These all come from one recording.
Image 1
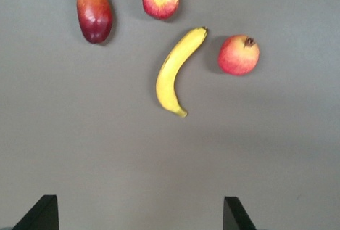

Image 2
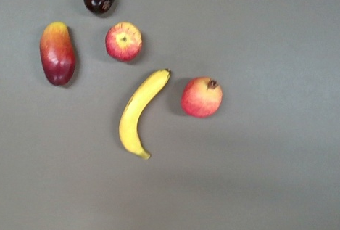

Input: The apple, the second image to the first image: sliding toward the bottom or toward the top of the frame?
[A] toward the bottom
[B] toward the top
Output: B
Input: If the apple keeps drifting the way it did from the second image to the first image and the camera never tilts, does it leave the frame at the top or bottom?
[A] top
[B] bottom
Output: A
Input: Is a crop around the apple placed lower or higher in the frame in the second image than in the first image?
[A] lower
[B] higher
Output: A
